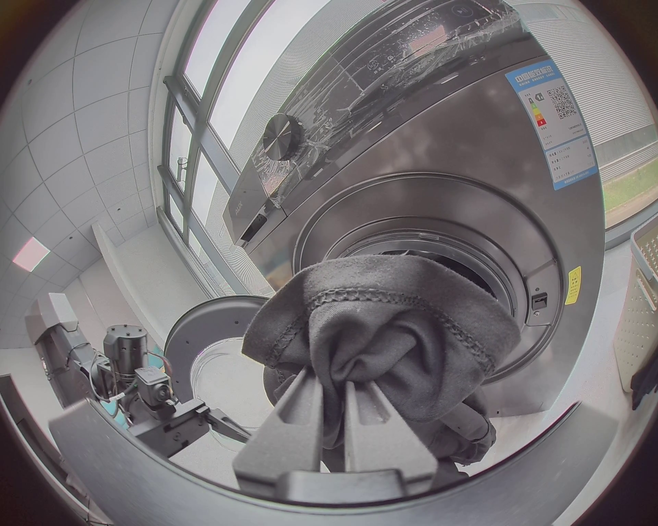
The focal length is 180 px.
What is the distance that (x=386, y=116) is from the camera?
0.426 ft

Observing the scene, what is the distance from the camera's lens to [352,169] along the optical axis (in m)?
0.179

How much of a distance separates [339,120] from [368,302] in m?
0.178

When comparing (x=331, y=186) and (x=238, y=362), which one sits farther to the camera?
(x=238, y=362)

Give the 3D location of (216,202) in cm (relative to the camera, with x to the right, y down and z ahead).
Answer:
(-120.3, -63.9, 164.5)

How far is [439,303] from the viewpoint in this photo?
0.062 meters

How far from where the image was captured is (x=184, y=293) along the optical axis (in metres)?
2.780

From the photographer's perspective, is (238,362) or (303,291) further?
(238,362)

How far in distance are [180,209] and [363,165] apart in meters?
3.133

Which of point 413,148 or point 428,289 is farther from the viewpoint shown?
point 413,148

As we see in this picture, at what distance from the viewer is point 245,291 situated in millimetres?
2426

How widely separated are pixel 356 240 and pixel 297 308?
0.598 feet

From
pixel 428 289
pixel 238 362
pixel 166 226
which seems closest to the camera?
pixel 428 289

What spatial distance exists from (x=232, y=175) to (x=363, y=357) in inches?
60.37

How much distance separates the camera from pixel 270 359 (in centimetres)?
7.2

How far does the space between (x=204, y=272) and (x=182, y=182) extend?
5.956ft

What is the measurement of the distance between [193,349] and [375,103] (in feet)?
1.656

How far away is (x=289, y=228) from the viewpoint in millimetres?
282

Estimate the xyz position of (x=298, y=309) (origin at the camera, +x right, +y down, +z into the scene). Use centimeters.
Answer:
(-1.3, 1.9, 7.2)

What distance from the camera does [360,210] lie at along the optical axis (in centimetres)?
21.0

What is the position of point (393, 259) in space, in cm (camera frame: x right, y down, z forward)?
(2.5, -0.1, 6.7)

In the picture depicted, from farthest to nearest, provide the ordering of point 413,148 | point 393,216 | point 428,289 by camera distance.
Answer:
1. point 393,216
2. point 413,148
3. point 428,289

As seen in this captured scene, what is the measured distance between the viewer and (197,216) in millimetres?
2184
